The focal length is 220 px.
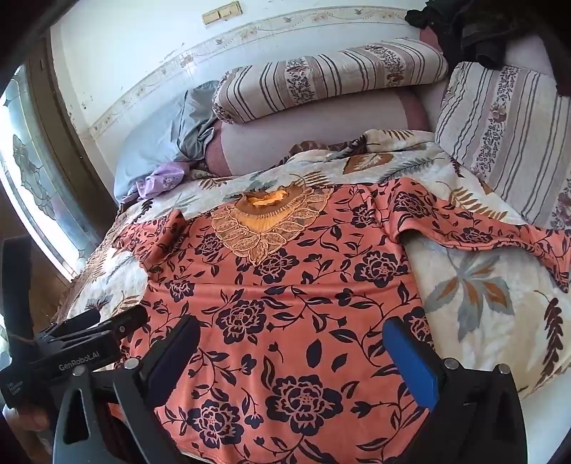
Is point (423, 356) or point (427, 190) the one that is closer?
point (423, 356)

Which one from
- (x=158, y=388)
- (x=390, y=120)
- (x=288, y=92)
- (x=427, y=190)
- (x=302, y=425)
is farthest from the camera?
(x=390, y=120)

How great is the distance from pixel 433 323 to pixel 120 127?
148.8 cm

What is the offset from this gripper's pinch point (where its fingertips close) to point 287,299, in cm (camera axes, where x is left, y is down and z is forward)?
(0.4, 2.9, 16.4)

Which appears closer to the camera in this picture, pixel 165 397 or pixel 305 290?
pixel 165 397

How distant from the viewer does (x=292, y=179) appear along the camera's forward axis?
1.826 ft

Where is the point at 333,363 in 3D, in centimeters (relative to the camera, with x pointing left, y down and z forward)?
(-4.8, 12.4, 21.6)

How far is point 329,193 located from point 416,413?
0.42m

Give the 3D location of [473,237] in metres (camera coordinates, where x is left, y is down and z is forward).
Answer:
(-0.303, -0.023, 0.268)

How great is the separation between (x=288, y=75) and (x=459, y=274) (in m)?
0.60

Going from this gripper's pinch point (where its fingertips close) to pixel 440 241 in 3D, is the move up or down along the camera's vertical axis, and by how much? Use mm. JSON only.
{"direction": "up", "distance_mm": 50}

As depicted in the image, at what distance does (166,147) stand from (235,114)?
1.097 ft

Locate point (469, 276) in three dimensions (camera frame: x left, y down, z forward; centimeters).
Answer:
(-25.3, 3.5, 23.1)

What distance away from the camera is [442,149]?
1.588ft

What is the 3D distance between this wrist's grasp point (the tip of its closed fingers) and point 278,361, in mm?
138

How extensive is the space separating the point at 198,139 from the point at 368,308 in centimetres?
76.9

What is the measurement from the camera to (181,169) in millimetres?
675

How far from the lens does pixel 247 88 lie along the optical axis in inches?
18.94

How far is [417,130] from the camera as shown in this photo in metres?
0.54

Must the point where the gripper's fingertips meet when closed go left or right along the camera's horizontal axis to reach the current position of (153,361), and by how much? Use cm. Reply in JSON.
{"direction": "left", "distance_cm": 5.5}

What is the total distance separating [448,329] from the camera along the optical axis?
0.20 m

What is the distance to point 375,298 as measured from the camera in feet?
0.85

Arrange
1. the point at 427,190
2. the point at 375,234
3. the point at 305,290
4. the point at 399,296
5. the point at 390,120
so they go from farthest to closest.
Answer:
the point at 390,120
the point at 427,190
the point at 375,234
the point at 305,290
the point at 399,296

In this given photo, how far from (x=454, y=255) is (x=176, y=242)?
1.851ft

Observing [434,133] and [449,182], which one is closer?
[449,182]

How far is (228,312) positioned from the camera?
0.30 metres

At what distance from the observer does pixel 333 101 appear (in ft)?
1.85
